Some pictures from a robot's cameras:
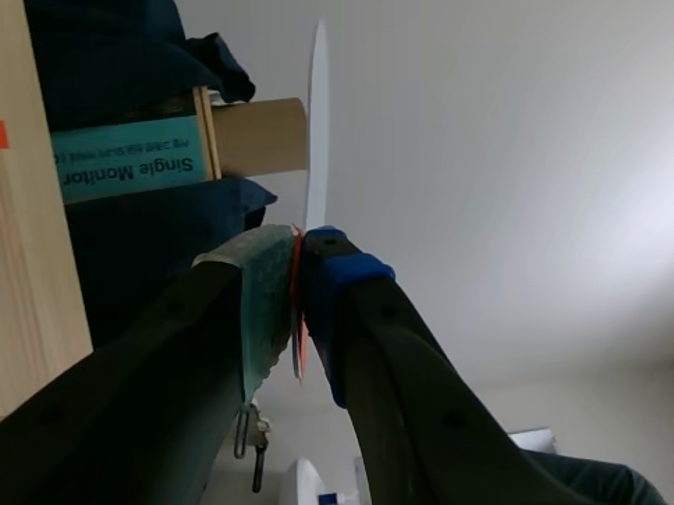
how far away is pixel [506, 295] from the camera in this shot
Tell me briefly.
Its depth is about 5.9 ft.
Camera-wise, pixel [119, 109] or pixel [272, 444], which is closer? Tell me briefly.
That would be pixel [119, 109].
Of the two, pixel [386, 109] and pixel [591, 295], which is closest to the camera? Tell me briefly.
Pixel [386, 109] is the nearer one.
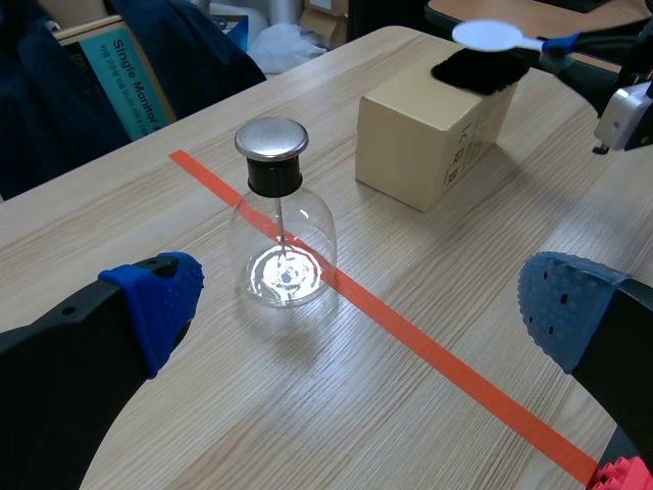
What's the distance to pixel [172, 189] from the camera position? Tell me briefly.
Approximately 1.5 ft.
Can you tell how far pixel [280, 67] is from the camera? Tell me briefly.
It's about 6.0 ft away.
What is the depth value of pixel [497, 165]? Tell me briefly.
It's about 1.6 ft away.
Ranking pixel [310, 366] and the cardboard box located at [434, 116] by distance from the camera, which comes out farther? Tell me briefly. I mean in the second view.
The farther one is the cardboard box located at [434, 116].
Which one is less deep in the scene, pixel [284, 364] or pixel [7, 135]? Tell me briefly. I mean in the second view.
Pixel [284, 364] is nearer.
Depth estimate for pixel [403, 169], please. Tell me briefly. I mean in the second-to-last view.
Looks like 4.2 ft.
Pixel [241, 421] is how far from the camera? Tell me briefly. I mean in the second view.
That's 1.0 ft.
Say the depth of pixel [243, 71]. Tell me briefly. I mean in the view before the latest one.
Estimated at 1.9 ft.
